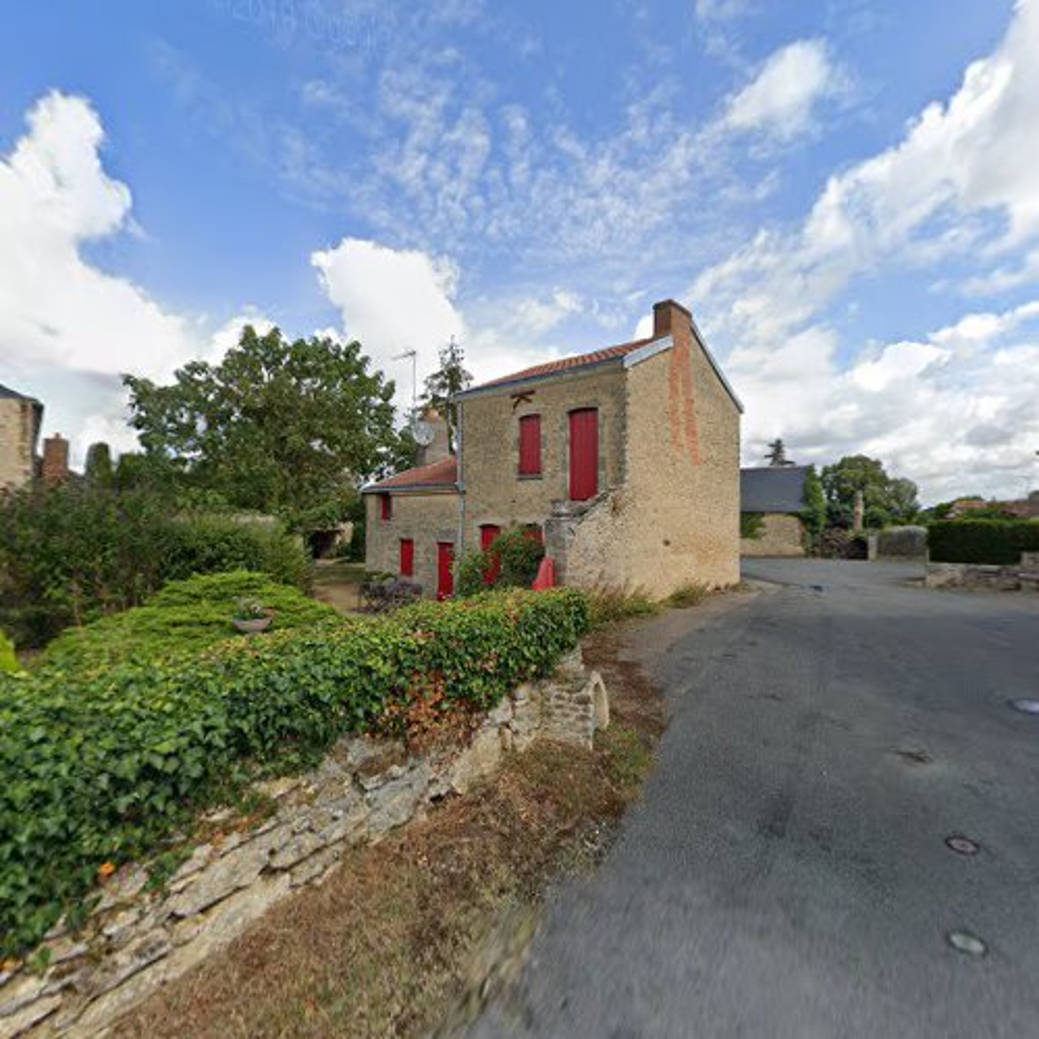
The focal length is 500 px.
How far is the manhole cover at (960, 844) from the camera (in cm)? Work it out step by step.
Edges: (945, 837), (978, 852)
Physical span ≈ 27.3 cm
Apparent span = √((978 - 945)² + (852 - 837)²) = 36 px
Depth = focal length · physical span / apparent span = 500 · 27.3 / 36 = 379.2 cm
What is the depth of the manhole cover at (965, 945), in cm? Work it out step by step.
Edges: (947, 937), (987, 950)
Physical span ≈ 24.6 cm
Apparent span = √((987 - 947)² + (950 - 937)²) = 42 px
Depth = focal length · physical span / apparent span = 500 · 24.6 / 42 = 292.9 cm
